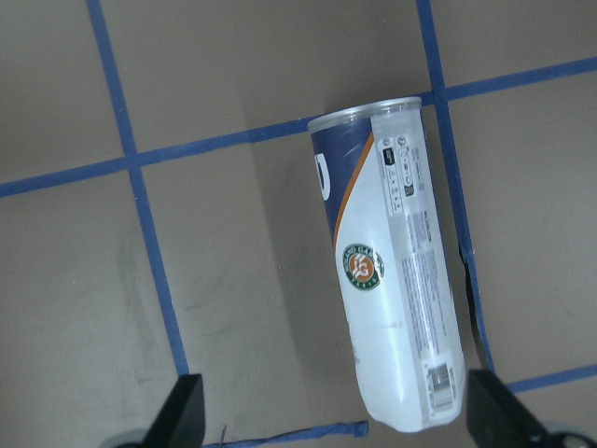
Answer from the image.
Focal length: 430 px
| pixel (75, 133) depth from viewpoint | 32.8 cm |
| camera-to-pixel (353, 310) distance | 28.7 cm |
| pixel (340, 83) depth estimate | 32.7 cm |
